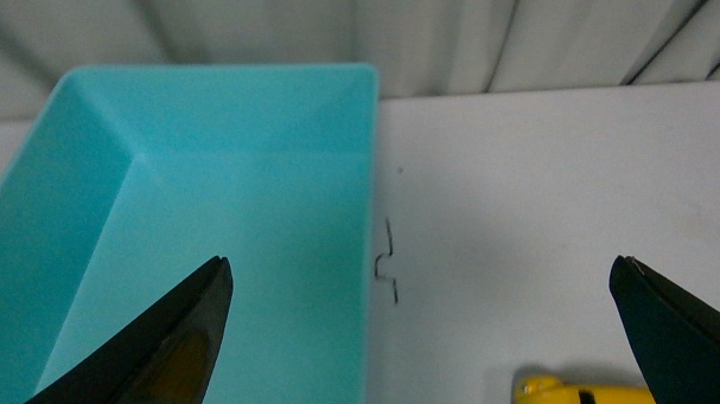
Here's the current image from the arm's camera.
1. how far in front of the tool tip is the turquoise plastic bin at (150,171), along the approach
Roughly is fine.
I'd say 11 inches.
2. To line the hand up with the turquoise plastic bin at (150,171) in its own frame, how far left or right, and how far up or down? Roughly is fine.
Move 8 inches left and 6 inches down.
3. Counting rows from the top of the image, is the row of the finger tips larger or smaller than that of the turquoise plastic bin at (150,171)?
The row number is larger for the finger tips.
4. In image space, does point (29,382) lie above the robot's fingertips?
No.
